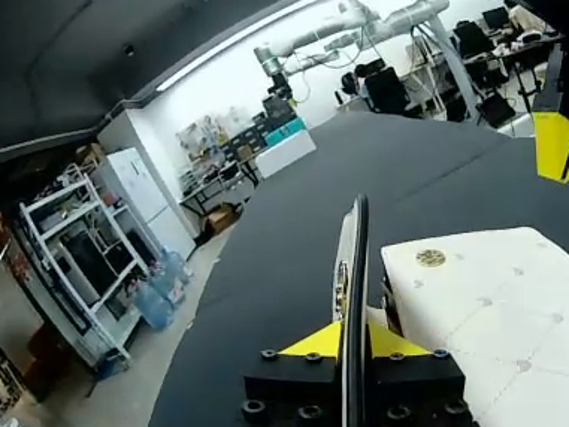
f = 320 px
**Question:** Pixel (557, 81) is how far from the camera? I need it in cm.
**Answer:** 12 centimetres

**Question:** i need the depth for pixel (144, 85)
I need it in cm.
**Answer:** 487 centimetres

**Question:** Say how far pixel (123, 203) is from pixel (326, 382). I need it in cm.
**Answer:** 460 centimetres

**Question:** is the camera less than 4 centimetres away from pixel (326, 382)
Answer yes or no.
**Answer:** no

